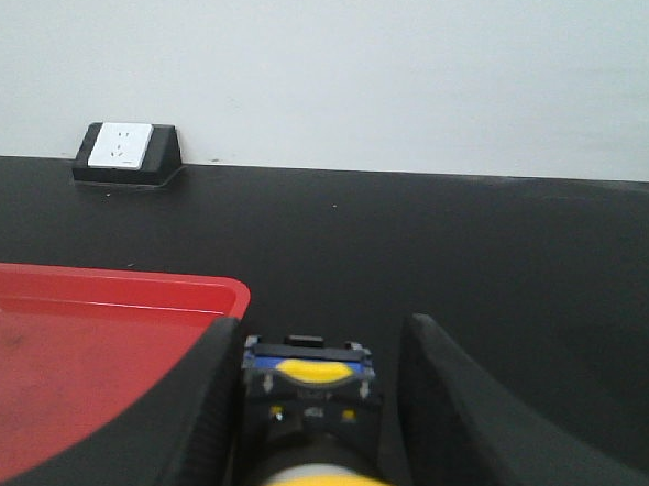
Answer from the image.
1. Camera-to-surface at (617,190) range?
I'd estimate 78.6 cm.
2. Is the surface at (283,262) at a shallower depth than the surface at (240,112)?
Yes.
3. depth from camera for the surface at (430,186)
81.0 cm, roughly.
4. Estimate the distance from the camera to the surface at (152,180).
It's about 83.8 cm away.
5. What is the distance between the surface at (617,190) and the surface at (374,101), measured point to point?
Around 37.1 cm, point to point.
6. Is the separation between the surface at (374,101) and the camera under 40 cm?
No.
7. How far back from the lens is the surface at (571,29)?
Looks like 71.4 cm.
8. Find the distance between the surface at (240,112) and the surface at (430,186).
roughly 31.9 cm
